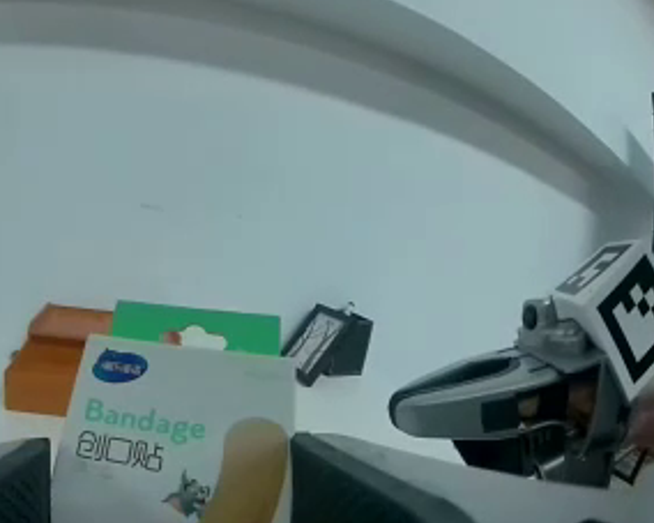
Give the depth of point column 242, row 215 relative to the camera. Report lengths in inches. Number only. 27.5
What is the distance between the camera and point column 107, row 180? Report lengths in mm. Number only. 550
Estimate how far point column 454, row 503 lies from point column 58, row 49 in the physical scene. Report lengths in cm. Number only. 79.8
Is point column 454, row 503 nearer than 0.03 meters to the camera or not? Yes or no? No.
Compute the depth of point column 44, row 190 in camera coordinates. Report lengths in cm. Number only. 48.7
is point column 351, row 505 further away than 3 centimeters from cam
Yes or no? Yes.
